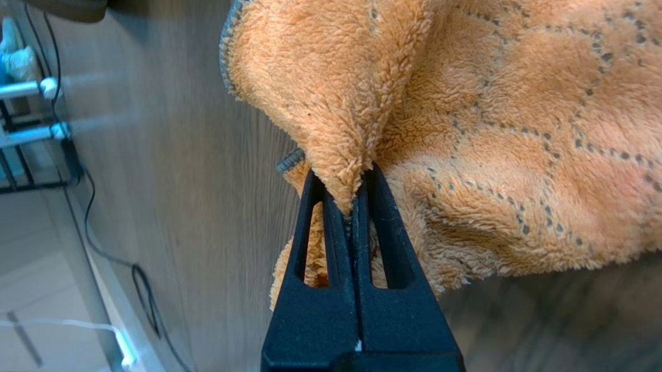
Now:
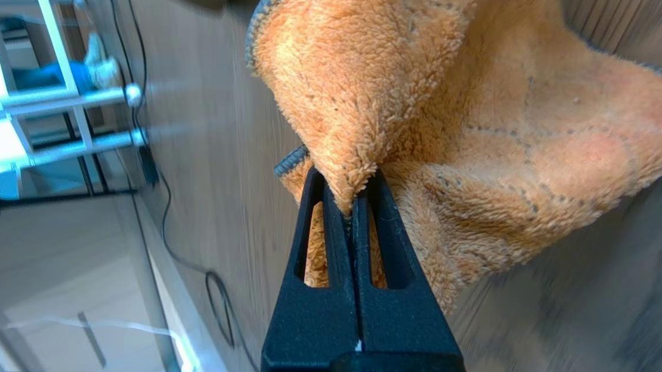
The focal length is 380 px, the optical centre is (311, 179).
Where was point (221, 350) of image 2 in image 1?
[153, 341]
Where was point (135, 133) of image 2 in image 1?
[55, 126]
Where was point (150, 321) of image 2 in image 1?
[90, 317]
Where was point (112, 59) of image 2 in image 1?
[28, 47]
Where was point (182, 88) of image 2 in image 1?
[91, 86]
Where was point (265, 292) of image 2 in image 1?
[176, 284]
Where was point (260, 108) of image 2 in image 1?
[151, 113]
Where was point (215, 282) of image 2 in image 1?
[139, 275]
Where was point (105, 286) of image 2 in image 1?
[38, 283]
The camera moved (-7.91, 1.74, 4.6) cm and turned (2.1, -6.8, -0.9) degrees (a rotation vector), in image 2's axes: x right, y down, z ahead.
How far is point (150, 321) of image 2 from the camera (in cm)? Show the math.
In image 1: (90, 317)
Lens distortion: small
Without the rotation = (90, 317) rotated by (-2.1, 6.8, 0.9) degrees = (142, 321)
Disparity in x = 142 - 150 = -8 px, too small to triangulate
Depth by eye ≈ 232.3 cm
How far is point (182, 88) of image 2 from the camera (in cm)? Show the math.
In image 1: (91, 86)
Lens distortion: small
Without the rotation = (91, 86) rotated by (-2.1, 6.8, 0.9) degrees = (150, 103)
Disparity in x = 150 - 182 = -32 px
Pixels from centre = 150 - 311 = -161 px
Depth = (focal length * move right - pixels from centre * move ahead) / disparity = (380 * (-7.91) - (-161) * 4.6) / (-32) = (-3005.8 - (-740.6)) / (-32) = -2265.2 / (-32) = 70.8 cm
